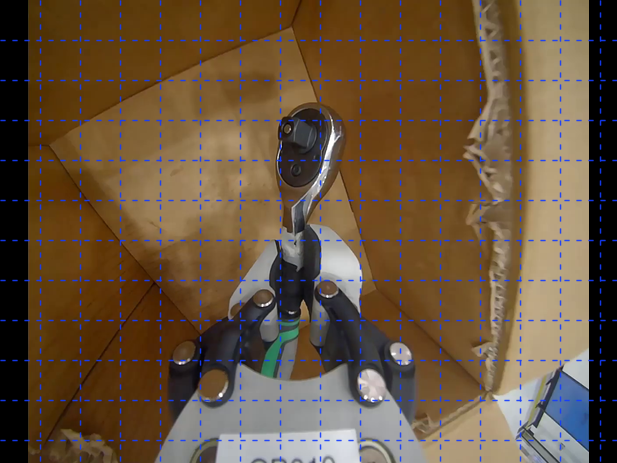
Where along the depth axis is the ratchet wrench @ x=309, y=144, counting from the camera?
About 9.3 cm from the camera.
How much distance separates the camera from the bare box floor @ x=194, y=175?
It's roughly 19.0 cm from the lens.
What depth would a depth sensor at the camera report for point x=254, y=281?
About 9.5 cm.
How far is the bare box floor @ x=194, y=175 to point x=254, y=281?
14.2 cm or so.
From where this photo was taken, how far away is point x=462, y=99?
Somewhere near 8.0 cm.
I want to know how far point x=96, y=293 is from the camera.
It's roughly 14.6 cm from the lens.
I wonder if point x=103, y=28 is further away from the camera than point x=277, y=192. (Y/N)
N
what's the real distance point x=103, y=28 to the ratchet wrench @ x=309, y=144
It comes to 11.2 cm.
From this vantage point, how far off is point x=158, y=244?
Around 20.1 cm.
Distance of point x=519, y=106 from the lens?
Somewhere near 6.4 cm.
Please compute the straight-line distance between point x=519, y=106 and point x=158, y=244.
Just about 25.8 cm.
